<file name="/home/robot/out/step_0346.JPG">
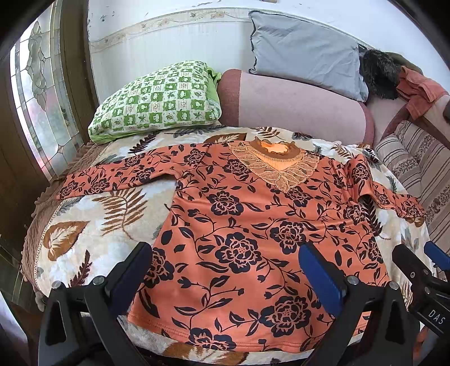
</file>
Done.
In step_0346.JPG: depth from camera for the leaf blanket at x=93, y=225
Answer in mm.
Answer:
298
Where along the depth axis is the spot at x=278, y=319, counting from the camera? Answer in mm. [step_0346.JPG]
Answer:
193
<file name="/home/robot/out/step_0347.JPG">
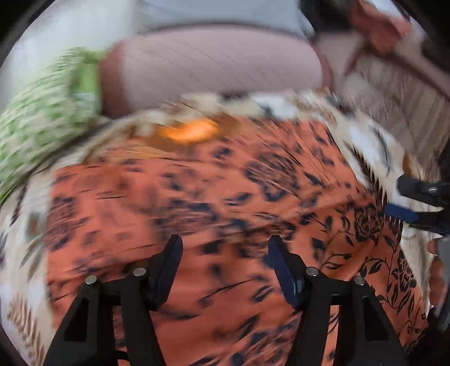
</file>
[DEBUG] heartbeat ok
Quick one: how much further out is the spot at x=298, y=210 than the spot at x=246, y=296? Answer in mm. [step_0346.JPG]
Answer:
127
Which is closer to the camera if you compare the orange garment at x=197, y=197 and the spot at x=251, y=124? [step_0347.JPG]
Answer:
orange garment at x=197, y=197
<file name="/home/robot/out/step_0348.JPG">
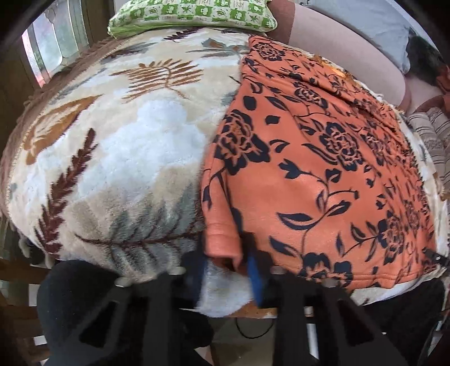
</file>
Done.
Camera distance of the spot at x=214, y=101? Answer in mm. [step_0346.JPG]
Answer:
590
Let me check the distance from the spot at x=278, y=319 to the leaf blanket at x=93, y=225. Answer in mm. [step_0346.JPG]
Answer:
400
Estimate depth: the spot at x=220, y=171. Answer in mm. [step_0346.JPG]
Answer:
441
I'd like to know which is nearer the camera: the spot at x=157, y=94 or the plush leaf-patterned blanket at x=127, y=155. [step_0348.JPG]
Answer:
plush leaf-patterned blanket at x=127, y=155
